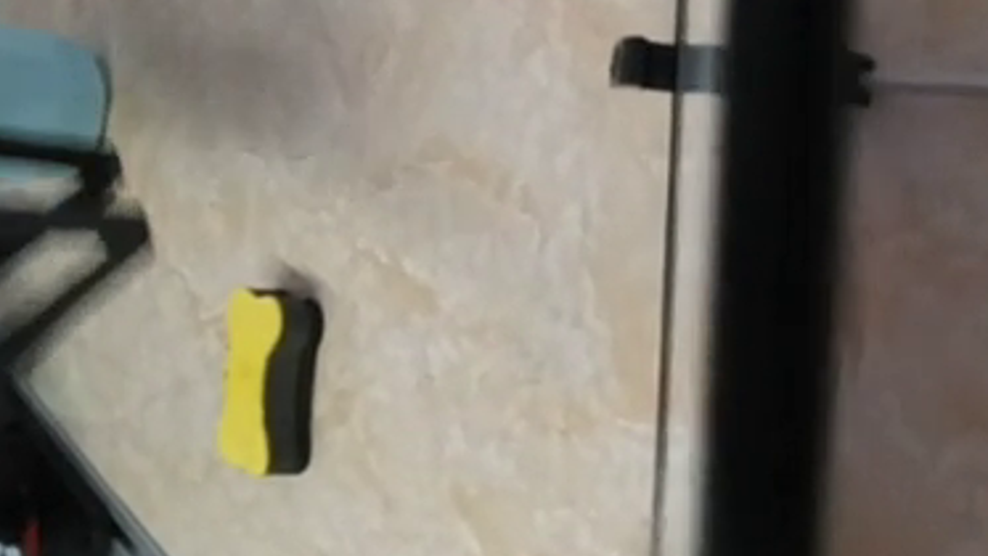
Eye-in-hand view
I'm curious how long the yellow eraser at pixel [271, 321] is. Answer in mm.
71
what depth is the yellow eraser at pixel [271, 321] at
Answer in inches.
19.5
